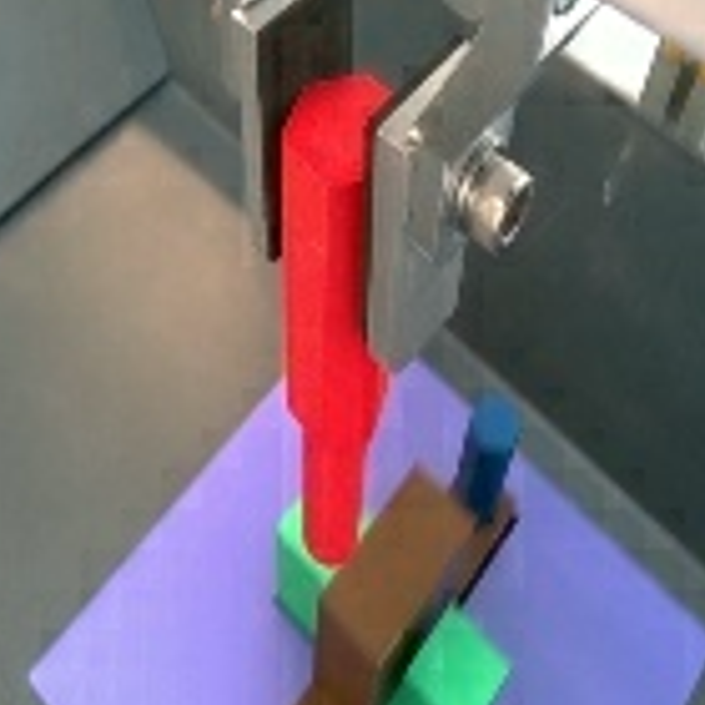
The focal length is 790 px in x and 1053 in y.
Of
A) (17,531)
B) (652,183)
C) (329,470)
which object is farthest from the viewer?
(17,531)

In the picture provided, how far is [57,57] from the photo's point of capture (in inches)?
21.63

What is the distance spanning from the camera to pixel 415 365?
0.43 meters

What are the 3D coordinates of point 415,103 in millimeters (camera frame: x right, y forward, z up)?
(9, 119, 27)

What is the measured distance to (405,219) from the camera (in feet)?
0.40

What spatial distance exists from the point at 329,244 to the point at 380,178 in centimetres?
1.8

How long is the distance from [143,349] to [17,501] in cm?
10.3

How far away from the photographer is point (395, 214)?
124mm

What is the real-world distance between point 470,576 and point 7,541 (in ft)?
0.84

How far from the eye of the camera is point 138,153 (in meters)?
0.57

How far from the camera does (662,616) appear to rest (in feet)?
1.24

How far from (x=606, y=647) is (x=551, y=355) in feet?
0.45

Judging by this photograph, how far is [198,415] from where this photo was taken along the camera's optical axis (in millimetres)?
472

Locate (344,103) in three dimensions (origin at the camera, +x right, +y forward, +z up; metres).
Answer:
(-0.001, 0.134, 0.031)

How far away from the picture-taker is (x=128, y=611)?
0.36 m

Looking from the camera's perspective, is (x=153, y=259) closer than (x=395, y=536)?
No

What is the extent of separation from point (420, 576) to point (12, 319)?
12.80 inches

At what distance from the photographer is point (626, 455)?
0.45m

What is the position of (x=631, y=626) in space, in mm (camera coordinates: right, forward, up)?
(133, 375, -98)

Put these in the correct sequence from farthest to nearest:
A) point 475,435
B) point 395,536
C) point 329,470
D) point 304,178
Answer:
point 475,435, point 395,536, point 329,470, point 304,178

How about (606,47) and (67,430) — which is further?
(606,47)

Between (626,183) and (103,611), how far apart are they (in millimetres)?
289

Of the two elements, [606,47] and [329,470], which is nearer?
[329,470]
